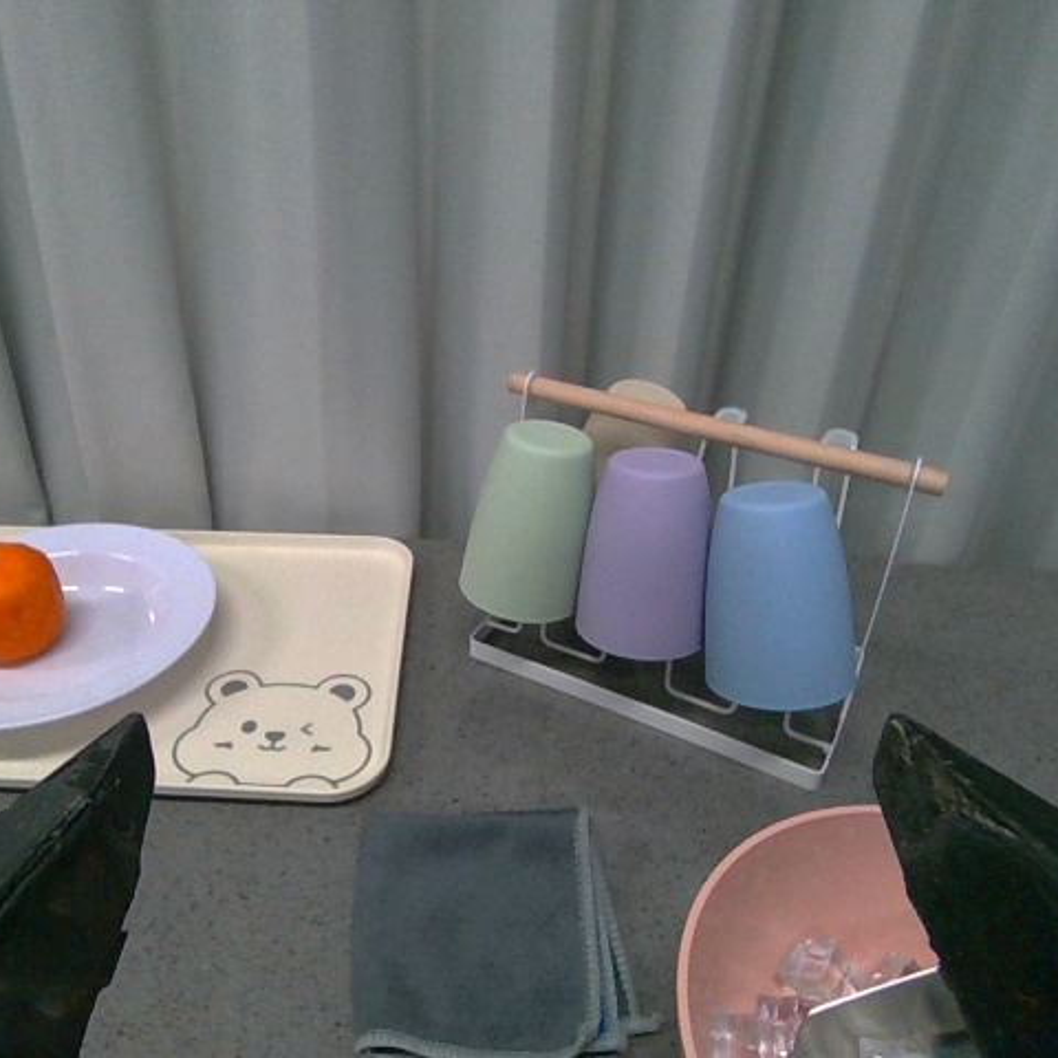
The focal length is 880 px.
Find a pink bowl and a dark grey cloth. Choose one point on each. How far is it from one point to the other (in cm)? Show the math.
Pink bowl: at (803, 882), depth ≈ 36.2 cm
Dark grey cloth: at (490, 953), depth ≈ 39.9 cm
Difference across the image ≈ 13.5 cm
Depth difference = 39.9 − 36.2 = 3.7 cm
Distance = √(difference across the image² + depth difference²) = √(13.5² + 3.7²) = 14.0 cm
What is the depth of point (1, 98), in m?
0.59
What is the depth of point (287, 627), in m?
0.63
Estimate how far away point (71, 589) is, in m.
0.66
